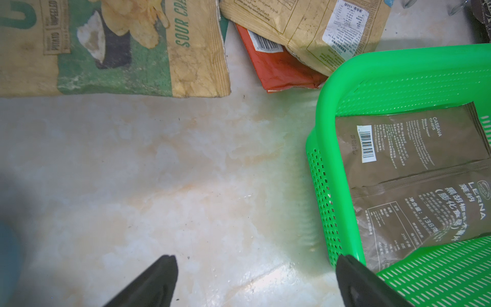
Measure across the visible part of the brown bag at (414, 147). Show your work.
Real size ~ 8.5 cm
Opposite edges: (406, 113), (420, 172)
Size in pixels = sqrt((420 - 406)**2 + (172 - 113)**2) = 61 px
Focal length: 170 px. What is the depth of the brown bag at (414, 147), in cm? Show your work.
Depth = focal length * real size / size in pixels = 170 * 8.5 / 61 = 23.7 cm
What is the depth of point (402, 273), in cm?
22.2
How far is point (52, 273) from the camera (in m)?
0.16
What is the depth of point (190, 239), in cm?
19.3
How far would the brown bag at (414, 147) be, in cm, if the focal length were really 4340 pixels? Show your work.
Depth = focal length * real size / size in pixels = 4340 * 8.5 / 61 = 604.8 cm
